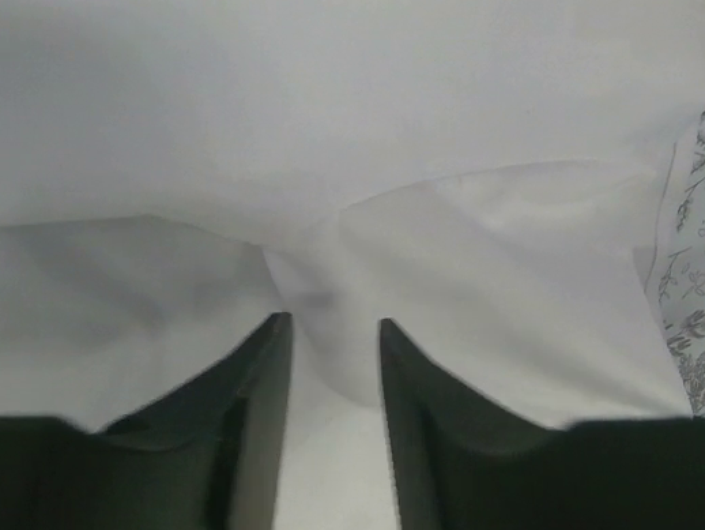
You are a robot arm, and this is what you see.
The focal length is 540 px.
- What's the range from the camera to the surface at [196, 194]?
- About 16.7 cm.
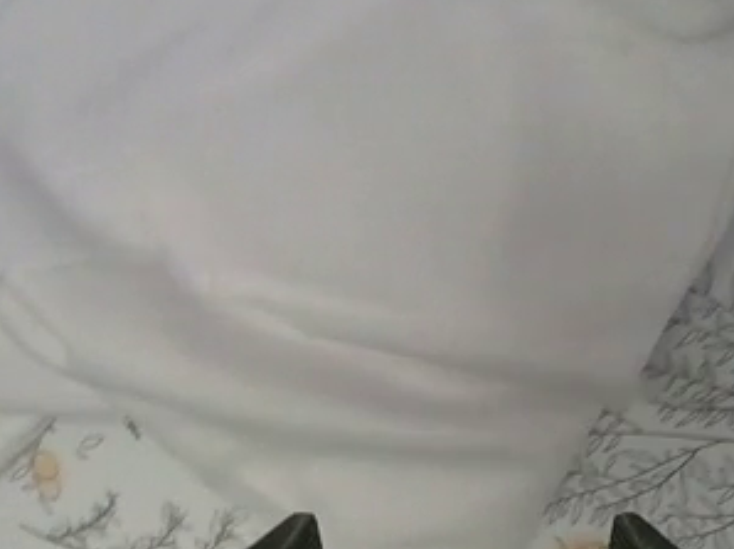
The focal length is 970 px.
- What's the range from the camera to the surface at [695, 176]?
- About 23.0 cm.
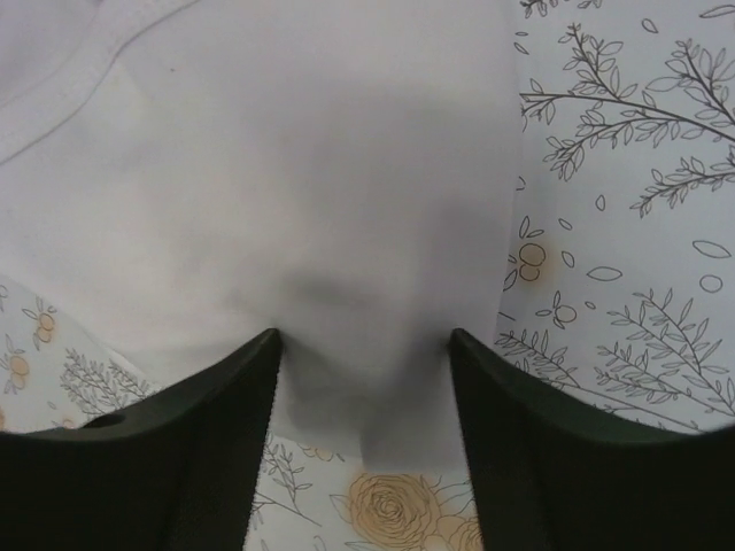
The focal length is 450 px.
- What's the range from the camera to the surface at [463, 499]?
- About 18.4 cm.
